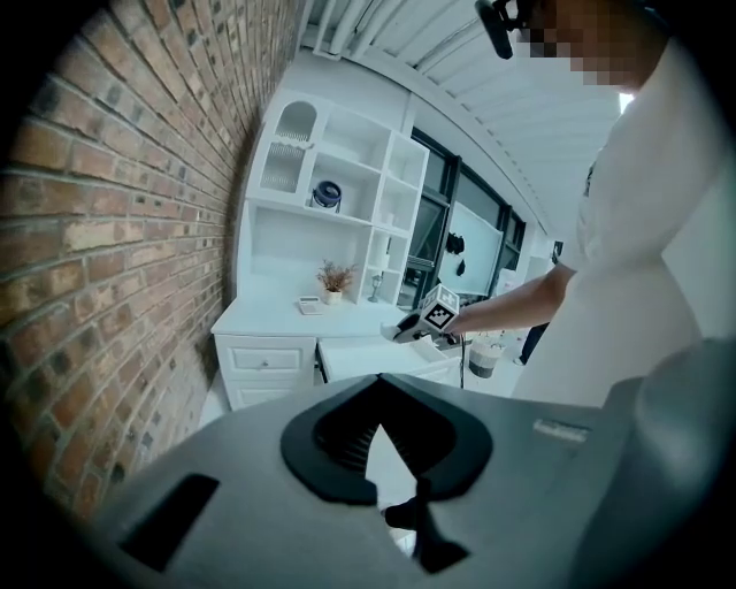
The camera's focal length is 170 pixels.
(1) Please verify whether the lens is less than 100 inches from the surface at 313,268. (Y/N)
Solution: Y
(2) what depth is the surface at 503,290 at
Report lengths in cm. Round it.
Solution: Somewhere near 234 centimetres.
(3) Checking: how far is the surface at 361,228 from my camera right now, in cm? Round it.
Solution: 113 centimetres from the camera.
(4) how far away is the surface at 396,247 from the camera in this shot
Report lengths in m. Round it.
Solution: Maybe 1.23 metres.
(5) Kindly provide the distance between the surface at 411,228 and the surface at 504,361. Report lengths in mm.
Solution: It's about 2531 millimetres.
